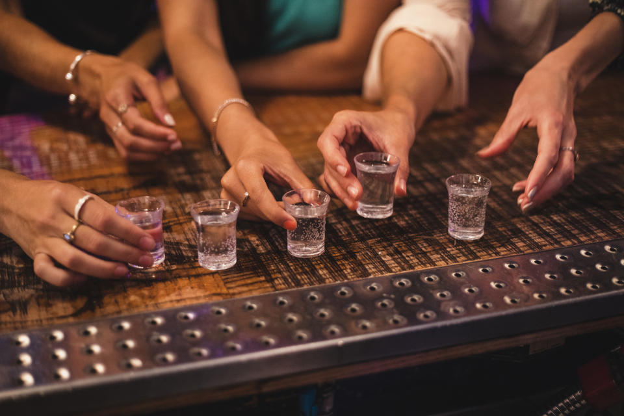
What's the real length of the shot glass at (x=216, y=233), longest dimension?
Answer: 6 centimetres
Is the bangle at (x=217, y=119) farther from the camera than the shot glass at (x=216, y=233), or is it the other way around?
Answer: the bangle
